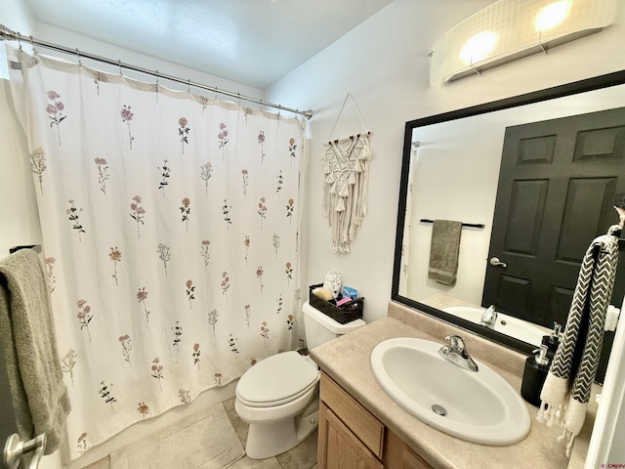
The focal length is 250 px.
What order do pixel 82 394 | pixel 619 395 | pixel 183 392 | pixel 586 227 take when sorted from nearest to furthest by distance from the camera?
pixel 619 395, pixel 586 227, pixel 82 394, pixel 183 392

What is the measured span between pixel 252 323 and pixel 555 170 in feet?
5.91

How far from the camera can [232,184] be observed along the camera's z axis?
62.0 inches

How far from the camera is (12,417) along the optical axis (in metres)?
0.51

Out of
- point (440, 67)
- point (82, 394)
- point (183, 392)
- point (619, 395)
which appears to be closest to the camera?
point (619, 395)

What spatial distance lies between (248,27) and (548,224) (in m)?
1.70

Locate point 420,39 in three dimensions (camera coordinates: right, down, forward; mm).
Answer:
(491, -887, 1126)

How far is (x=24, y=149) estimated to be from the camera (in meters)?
1.04

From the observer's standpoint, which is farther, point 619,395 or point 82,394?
point 82,394

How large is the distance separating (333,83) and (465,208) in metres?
1.11

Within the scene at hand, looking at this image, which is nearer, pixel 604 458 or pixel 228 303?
pixel 604 458

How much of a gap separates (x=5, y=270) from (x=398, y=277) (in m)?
1.39

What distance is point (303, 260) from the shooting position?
77.9 inches

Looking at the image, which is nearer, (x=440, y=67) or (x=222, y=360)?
(x=440, y=67)

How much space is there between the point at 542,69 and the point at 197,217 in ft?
5.42

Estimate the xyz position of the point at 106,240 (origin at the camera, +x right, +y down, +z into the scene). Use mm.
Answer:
(-1037, 32, 1247)

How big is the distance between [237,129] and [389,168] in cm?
96

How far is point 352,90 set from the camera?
1458 millimetres

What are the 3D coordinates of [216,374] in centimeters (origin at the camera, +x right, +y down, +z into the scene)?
(-66, 96, 169)

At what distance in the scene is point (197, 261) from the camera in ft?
4.98

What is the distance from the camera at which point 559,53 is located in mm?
791

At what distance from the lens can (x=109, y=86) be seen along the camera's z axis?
3.87 ft

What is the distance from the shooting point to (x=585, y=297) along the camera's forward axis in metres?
0.57
